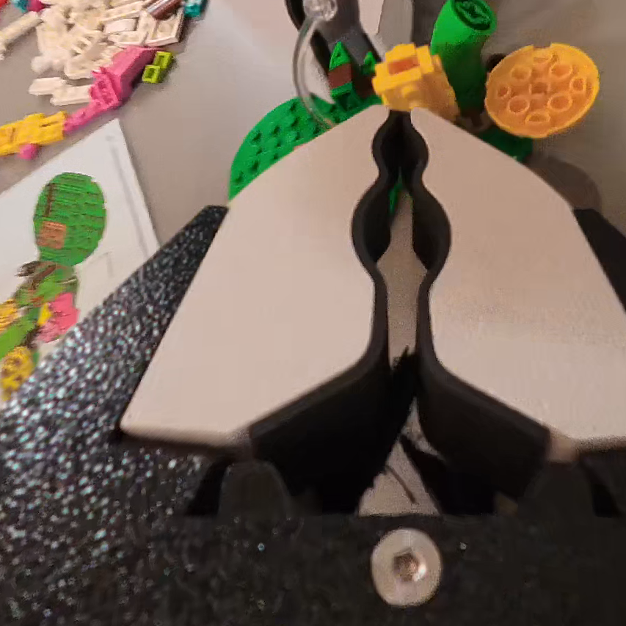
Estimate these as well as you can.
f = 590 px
[request] Which is further into the scene, point (38, 146) or point (624, 112)?
[reply] Comparing point (38, 146) with point (624, 112), the object at greater depth is point (38, 146).
[request] Which one is closer up, point (171, 609) or point (395, 365)?
[reply] Point (171, 609) and point (395, 365) differ in depth, and the closer of them is point (171, 609).
[request] Tell me the depth offset from point (343, 354) to point (441, 138).
[reply] Relative to point (343, 354), point (441, 138) is further back by 3.0 cm.
